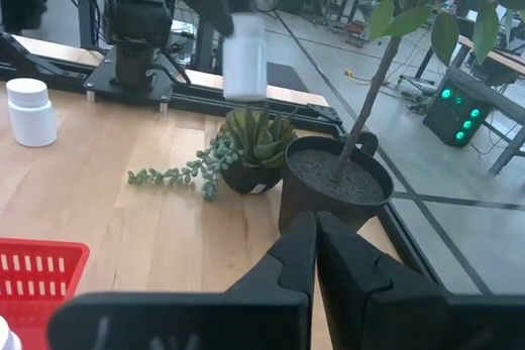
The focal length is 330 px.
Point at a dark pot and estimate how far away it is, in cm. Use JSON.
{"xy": [249, 181], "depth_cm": 39.7}
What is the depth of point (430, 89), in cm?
386.3
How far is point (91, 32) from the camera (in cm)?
159.0
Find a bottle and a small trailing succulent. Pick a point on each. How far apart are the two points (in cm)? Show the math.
Bottle: at (30, 104), depth ≈ 36.3 cm
Small trailing succulent: at (252, 139), depth ≈ 37.2 cm
Gap across the image ≈ 25.1 cm
Depth gap = 37.2 − 36.3 = 0.9 cm
Distance = √(gap across the image² + depth gap²) = √(25.1² + 0.9²) = 25.1 cm
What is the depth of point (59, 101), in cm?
48.3
